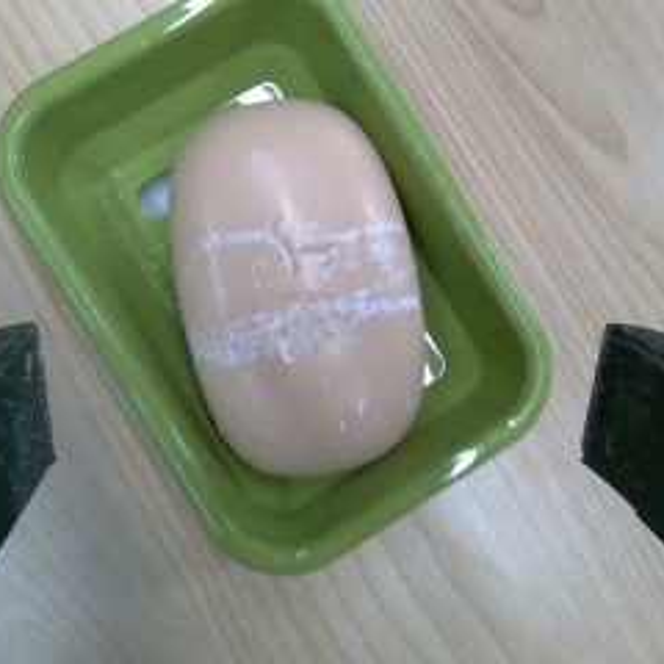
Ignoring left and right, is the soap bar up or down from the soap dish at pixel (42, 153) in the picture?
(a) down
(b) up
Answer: (a) down
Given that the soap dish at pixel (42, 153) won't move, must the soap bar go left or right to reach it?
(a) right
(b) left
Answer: (b) left
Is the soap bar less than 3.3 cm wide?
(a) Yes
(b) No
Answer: (b) No
